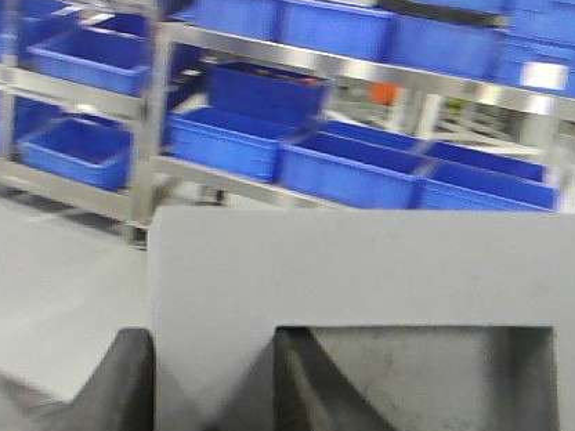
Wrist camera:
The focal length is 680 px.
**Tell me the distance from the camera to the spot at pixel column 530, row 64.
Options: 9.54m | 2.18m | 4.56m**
2.18m

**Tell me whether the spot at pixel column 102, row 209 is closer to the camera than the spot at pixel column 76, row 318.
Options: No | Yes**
No

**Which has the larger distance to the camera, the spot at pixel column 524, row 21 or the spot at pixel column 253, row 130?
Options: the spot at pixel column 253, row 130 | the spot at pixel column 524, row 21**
the spot at pixel column 253, row 130

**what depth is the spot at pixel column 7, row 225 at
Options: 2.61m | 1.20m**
2.61m

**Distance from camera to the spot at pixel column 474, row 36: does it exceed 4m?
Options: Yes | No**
No

